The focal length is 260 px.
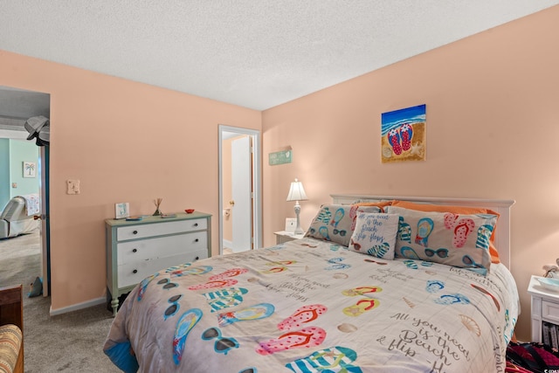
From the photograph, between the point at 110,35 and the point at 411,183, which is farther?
the point at 411,183

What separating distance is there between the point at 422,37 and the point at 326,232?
187 centimetres

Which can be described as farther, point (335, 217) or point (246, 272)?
point (335, 217)

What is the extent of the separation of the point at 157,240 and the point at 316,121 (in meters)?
2.40

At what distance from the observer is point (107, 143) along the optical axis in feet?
9.25

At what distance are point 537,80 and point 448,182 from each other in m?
0.91

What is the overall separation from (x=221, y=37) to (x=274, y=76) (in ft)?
2.86

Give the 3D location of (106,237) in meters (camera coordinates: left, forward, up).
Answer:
(1.85, 2.75, -0.54)

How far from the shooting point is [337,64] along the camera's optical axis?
103 inches

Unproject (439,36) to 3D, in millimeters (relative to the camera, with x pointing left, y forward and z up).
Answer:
(-1329, 2127, 1246)

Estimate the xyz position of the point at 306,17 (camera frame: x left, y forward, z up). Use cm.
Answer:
(-20, 188, 124)

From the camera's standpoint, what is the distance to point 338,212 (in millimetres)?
2479

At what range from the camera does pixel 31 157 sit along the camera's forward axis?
6.89 m

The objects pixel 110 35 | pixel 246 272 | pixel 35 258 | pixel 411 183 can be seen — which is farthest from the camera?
pixel 35 258

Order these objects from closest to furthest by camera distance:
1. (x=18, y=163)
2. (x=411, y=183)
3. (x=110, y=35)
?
(x=110, y=35) < (x=411, y=183) < (x=18, y=163)

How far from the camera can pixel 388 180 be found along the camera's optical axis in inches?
106

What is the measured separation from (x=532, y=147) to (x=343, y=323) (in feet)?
6.53

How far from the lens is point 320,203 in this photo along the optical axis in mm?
3369

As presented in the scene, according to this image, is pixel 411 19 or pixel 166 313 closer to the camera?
pixel 166 313

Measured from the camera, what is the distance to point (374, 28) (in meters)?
2.01

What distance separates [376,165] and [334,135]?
668 mm

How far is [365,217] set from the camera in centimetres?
214

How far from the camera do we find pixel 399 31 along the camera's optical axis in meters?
2.05
